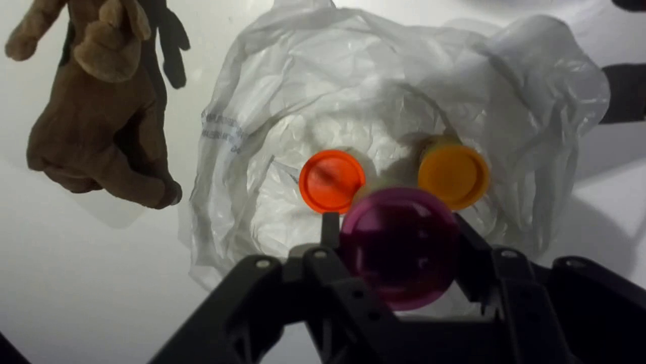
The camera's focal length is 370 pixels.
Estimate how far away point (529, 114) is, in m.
0.268
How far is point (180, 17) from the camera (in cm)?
30.1
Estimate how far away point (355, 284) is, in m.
0.100
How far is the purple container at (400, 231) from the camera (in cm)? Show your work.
Physical size: about 5.0 cm
Edge pixels: (356, 202), (450, 284)
Apparent size = sqrt((450 - 356)^2 + (284 - 202)^2) = 125 px
Depth = focal length * physical size / apparent size = 370 * 5.0 / 125 = 14.8 cm
